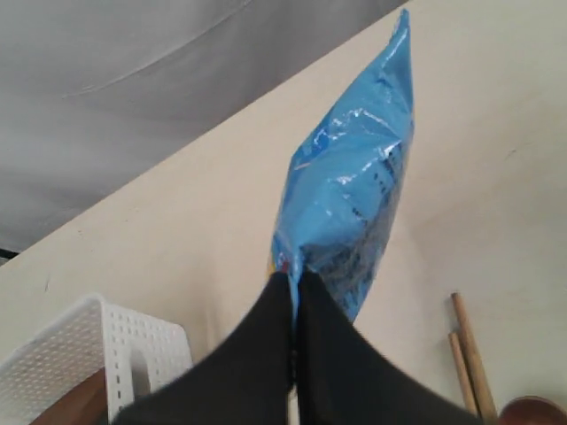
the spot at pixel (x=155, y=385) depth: 32 centimeters.
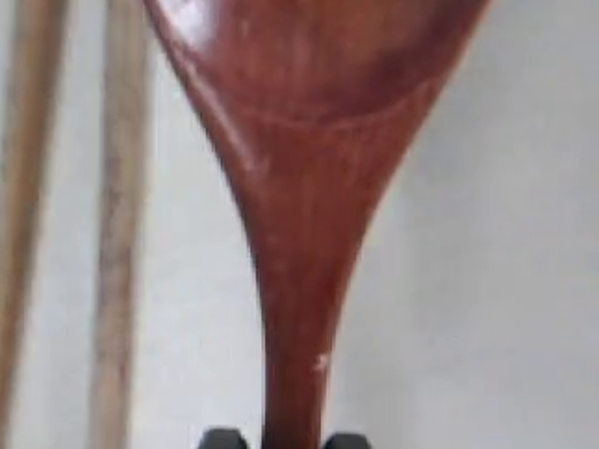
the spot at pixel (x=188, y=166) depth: 15 centimeters.
